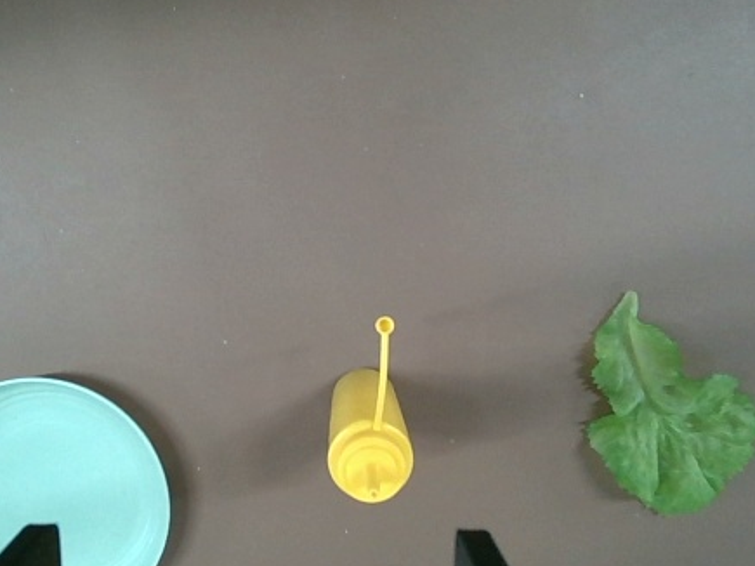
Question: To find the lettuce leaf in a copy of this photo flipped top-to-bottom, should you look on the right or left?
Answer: right

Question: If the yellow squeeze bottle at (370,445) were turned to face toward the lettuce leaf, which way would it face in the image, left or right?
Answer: right

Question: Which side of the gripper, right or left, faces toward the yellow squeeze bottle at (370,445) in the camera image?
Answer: right

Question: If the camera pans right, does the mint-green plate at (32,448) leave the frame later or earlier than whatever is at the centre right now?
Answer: earlier

